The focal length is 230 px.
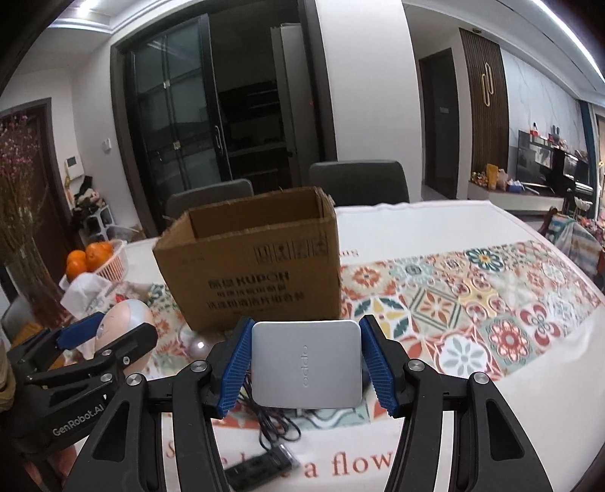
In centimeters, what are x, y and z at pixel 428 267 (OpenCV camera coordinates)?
(22.8, 1.2, 39.4)

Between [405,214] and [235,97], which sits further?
[235,97]

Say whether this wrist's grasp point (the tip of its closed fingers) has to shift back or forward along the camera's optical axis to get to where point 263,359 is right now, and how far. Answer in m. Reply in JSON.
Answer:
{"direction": "back", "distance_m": 0.030}

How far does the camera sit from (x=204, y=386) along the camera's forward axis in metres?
0.068

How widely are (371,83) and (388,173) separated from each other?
81.6 centimetres

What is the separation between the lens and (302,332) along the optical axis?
0.104 meters

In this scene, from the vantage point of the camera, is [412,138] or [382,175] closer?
[382,175]

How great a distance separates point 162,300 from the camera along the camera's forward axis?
0.406 metres

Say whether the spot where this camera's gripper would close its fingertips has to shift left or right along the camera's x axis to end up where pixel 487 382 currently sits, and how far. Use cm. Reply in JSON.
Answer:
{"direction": "right", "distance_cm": 6.4}

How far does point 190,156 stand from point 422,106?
3279 mm

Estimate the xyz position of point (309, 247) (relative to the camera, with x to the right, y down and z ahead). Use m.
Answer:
(0.003, -0.014, 0.256)

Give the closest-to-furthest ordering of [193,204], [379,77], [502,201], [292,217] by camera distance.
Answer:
[292,217], [193,204], [379,77], [502,201]

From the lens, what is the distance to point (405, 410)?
0.202 ft

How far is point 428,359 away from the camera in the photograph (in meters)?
0.241

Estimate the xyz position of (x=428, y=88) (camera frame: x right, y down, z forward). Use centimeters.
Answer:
(180.4, -252.8, 236.2)

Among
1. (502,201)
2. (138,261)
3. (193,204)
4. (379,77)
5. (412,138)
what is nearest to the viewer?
(138,261)

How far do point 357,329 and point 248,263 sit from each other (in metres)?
0.184

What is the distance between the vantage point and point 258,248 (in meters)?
0.251

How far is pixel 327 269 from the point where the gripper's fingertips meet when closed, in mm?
149

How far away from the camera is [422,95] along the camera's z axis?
251.2cm

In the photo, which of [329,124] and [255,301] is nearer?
[255,301]

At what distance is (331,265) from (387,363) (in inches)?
7.75

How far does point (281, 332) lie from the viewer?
0.347 feet

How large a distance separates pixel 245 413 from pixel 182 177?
67.95 inches

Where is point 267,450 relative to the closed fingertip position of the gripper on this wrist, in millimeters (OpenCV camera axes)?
(-38, 143, 35)

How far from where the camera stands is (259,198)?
0.355 m

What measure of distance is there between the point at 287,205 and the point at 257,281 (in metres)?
0.149
